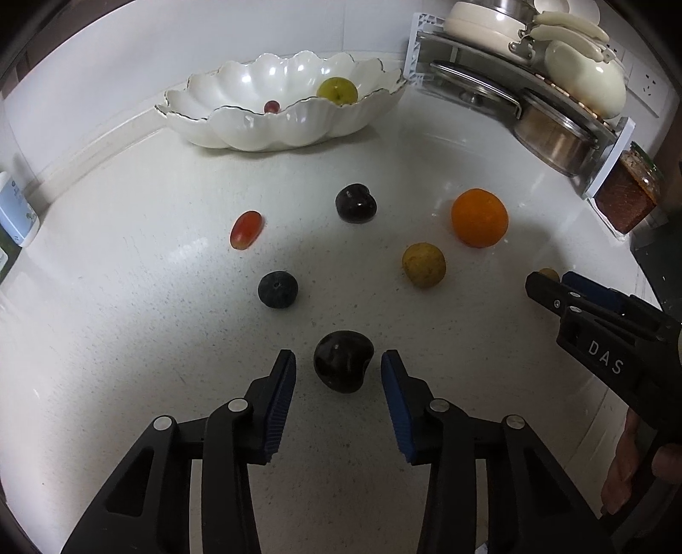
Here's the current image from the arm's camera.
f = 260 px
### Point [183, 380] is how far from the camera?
Depth: 122 millimeters.

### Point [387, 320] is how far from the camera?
Depth: 146 millimeters.

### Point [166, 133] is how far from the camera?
Depth: 272 millimeters.

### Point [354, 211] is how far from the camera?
Depth: 169 millimeters.

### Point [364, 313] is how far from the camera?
Depth: 148 millimeters.

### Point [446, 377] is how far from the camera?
Depth: 130 millimeters.

